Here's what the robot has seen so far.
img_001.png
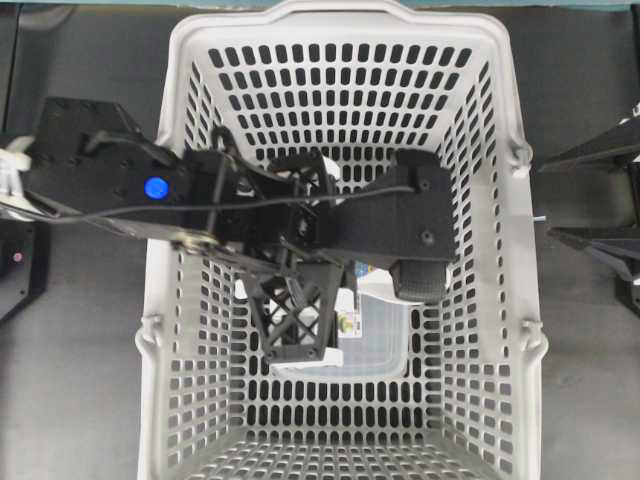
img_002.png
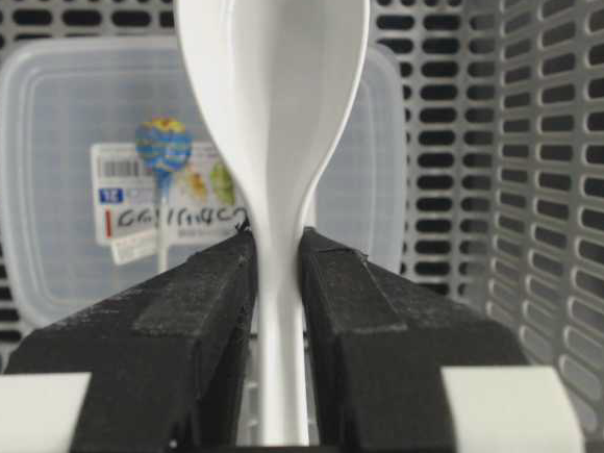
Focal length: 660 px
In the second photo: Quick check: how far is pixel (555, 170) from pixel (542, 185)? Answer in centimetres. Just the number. 2
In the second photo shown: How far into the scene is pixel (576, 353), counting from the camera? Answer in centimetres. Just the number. 35
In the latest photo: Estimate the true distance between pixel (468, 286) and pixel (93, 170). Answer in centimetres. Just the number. 26
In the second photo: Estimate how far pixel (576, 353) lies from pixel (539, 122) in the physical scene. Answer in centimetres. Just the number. 13
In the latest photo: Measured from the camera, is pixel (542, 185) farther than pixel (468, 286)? no
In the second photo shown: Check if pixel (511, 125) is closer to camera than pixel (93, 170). no
